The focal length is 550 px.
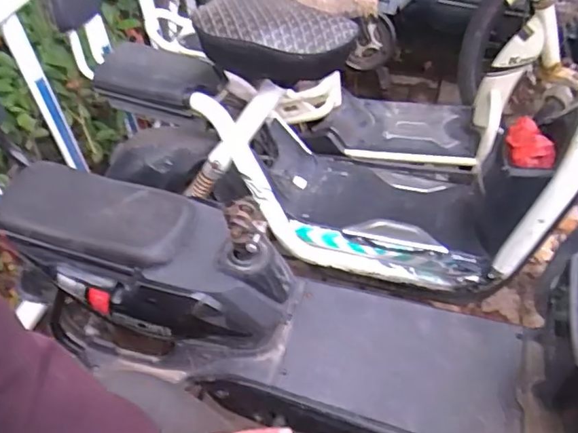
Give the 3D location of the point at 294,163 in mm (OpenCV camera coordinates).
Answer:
(13, -126, 1309)

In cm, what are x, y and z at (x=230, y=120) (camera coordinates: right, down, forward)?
(-12.6, -20.7, 117.6)

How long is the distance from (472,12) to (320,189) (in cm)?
91.5

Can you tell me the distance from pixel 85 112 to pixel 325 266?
2.830 ft

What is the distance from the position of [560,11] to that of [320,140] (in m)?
0.680

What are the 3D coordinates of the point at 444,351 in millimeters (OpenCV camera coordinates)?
(271, 236, 949)

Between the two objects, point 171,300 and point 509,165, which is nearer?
point 171,300

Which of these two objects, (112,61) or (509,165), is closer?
(509,165)

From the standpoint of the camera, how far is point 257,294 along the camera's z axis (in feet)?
2.783

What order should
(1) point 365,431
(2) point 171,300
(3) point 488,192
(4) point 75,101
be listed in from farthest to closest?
1. (4) point 75,101
2. (3) point 488,192
3. (1) point 365,431
4. (2) point 171,300

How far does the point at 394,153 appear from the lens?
1.490 meters

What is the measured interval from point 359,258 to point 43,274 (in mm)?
619

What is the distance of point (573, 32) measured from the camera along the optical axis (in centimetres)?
88.9

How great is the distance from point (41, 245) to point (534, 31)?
3.903ft

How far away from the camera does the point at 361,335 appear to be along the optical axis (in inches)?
38.40

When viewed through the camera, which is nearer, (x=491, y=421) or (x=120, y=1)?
(x=491, y=421)

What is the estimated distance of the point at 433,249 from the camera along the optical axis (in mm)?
1122

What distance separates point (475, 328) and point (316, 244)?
0.369 meters

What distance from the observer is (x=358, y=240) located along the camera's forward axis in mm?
1161

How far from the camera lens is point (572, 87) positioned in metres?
1.369

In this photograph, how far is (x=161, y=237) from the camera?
85.6 centimetres

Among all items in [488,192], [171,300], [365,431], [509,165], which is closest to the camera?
[171,300]

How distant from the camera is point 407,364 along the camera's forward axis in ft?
3.069
